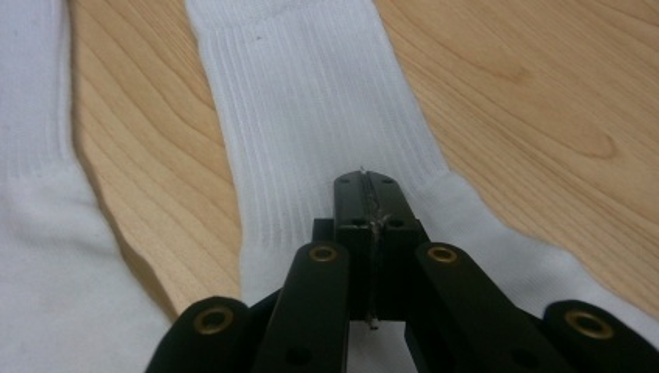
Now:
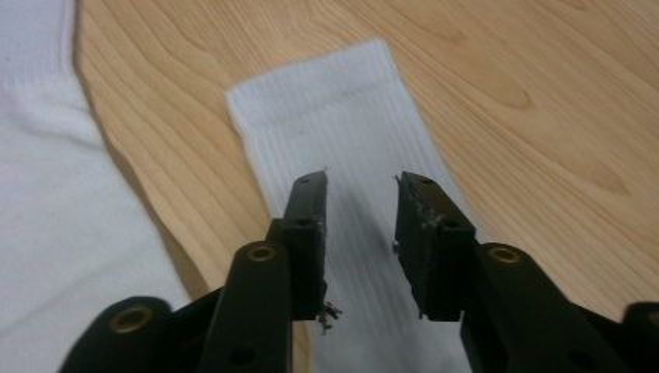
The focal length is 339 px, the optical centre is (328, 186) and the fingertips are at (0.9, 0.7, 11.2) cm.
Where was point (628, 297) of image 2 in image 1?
out of view
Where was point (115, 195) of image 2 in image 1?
[136, 313]
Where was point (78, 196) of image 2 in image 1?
[92, 318]
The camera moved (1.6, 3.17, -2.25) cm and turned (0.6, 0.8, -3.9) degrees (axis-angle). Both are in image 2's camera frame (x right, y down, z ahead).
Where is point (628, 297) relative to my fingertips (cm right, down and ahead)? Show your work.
In image 1: out of view, so can't triangulate
Depth ≈ 12.4 cm
Right of the camera = (x - centre x) · depth / focal length = (628 - 328) · 12.4 / 339 = 11.0 cm
Down from the camera = (y - centre y) · depth / focal length = (297 - 186) · 12.4 / 339 = 4.1 cm
From the fingertips = (right, down, depth) - fingertips = (11.0, 4.1, 12.4) - (0.9, 0.7, 11.2) = (10.1, 3.4, 1.2) cm
Would closing now pinch that exact spot? no
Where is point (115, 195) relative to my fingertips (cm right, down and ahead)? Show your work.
In image 1: (136, 313)
Lens distortion: small
Corrected for the turn = (136, 313) rotated by (-0.6, -0.8, 3.9) degrees = (121, 304)
Parallax in y = 304 - 195 = 109 px
Pixels from centre = 304 - 186 = 118 px
Depth = (focal length · move down - pixels from centre · move ahead) / parallax = (339 · 3.17 - 118 · (-2.25)) / 109 = (1074.63 - (-265.5)) / 109 = 1340.13 / 109 = 12.3 cm
Right of the camera = (x - centre x) · depth / focal length = (115 - 328) · 12.3 / 339 = -7.7 cm
Down from the camera = (y - centre y) · depth / focal length = (195 - 186) · 12.3 / 339 = 0.3 cm
From the fingertips = (right, down, depth) - fingertips = (-7.7, 0.3, 12.3) - (0.9, 0.7, 11.2) = (-8.6, -0.4, 1.1) cm
Would closing now pinch that exact spot? no
